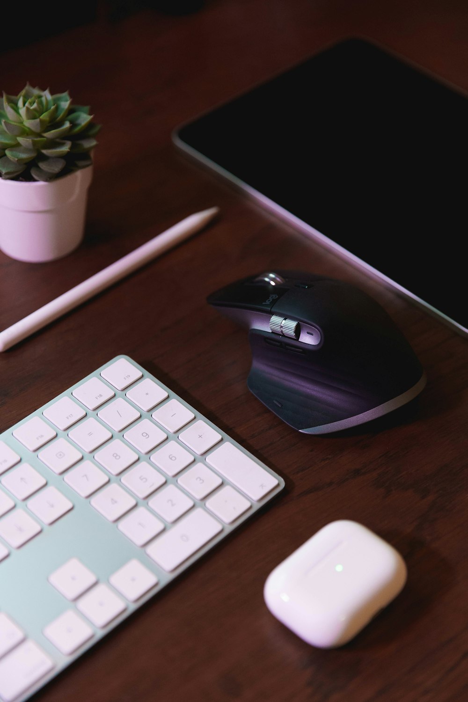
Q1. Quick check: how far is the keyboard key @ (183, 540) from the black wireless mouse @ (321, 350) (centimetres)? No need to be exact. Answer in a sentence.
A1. I'd say 12 cm.

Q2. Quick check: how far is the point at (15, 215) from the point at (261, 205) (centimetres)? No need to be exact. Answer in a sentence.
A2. I'd say 17 cm.

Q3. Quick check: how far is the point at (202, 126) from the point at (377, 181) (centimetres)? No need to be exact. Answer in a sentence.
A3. I'd say 13 cm.

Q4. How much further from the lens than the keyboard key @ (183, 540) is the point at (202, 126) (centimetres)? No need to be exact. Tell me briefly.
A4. Just about 22 cm.

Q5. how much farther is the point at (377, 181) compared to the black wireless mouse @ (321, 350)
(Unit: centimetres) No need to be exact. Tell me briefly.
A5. by 14 cm

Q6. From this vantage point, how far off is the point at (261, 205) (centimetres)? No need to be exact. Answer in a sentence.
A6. The camera is 70 cm from the point at (261, 205).

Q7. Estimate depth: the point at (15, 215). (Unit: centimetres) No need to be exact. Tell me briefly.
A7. Depth: 61 cm.

